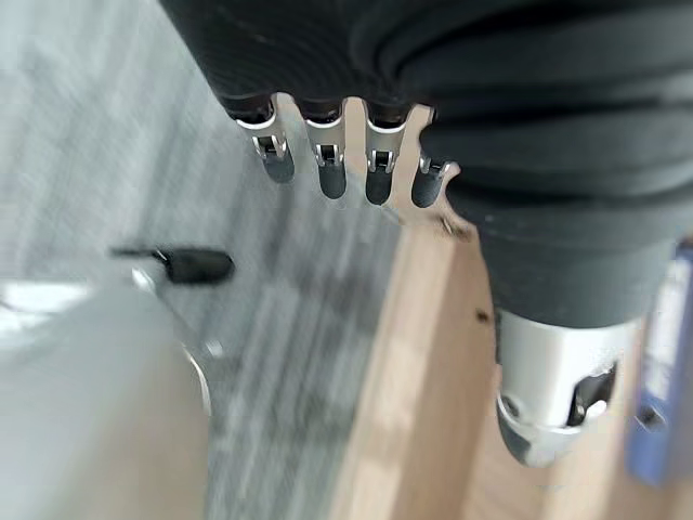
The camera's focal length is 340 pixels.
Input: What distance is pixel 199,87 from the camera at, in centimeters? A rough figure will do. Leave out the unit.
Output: 57
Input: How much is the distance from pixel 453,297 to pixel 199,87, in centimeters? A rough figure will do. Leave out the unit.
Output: 63
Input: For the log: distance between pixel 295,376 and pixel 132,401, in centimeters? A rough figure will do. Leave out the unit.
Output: 53
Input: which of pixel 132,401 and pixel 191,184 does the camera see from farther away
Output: pixel 191,184
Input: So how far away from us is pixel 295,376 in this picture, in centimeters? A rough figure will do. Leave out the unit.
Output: 70
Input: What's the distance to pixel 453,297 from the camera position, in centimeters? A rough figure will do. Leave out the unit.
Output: 76
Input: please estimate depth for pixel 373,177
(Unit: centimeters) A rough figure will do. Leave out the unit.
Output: 18
